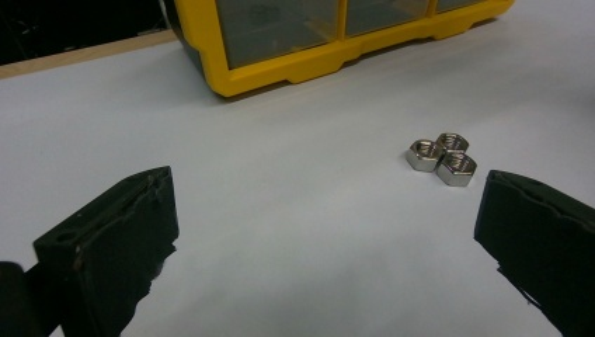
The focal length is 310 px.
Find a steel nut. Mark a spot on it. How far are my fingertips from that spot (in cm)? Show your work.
Where the fingertips would meet: pixel (323, 189), depth ≈ 11.4 cm
Steel nut: pixel (424, 153), depth ≈ 21.1 cm
Forward = object depth - fingertip depth = 21.1 - 11.4 = 9.7 cm
Right of the fingertips ≈ 7.9 cm
Down from the fingertips ≈ -1.8 cm
Total distance = √(forward² + right² + down²) = √(9.7² + 7.9² + (-1.8)²) = 12.6 cm
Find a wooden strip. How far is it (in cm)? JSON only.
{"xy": [86, 54], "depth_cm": 35.9}
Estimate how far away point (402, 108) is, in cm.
26.4
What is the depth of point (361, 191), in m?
0.201
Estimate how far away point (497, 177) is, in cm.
7.9
